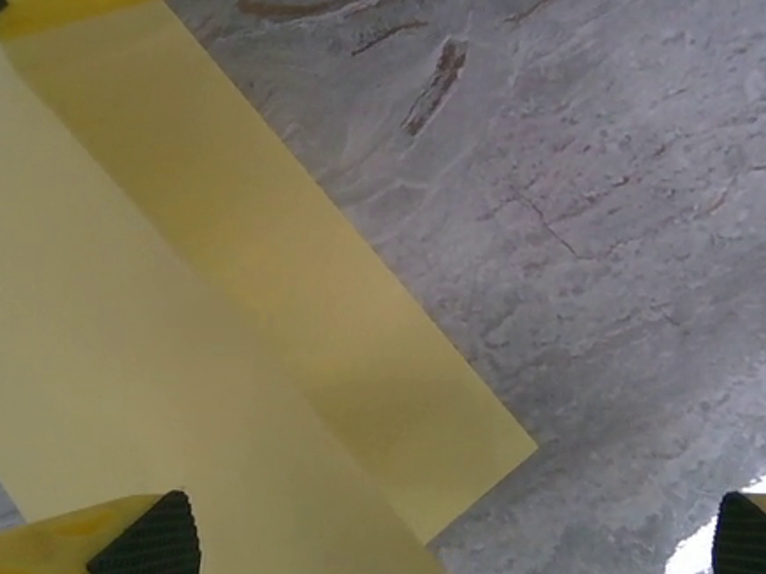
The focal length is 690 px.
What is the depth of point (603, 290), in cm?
14.9
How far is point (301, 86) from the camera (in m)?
0.156
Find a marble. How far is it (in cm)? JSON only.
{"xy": [652, 109], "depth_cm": 15.2}
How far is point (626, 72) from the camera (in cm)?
15.3
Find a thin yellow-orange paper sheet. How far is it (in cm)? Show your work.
Location: (129, 79)
Opposite edges: (225, 288), (327, 200)
Size in pixels = √((327 − 225)² + (288 − 200)²) = 135 px
True size ≈ 3.0 cm
Distance = focal length × true size ÷ size in pixels = 690 × 3.0 ÷ 135 = 15.3 cm
